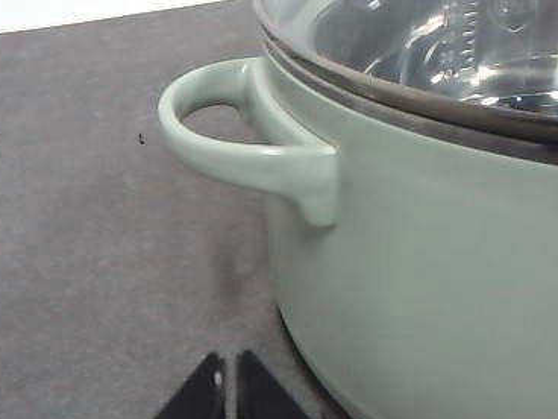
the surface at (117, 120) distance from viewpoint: 0.50 m.
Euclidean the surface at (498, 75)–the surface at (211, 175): 0.21 m.
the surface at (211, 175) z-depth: 0.19 m.
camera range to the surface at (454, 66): 0.33 m.
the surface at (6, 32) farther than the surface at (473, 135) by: 0.56 m.
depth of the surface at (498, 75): 0.34 m.
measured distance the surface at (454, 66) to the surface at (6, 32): 0.54 m.
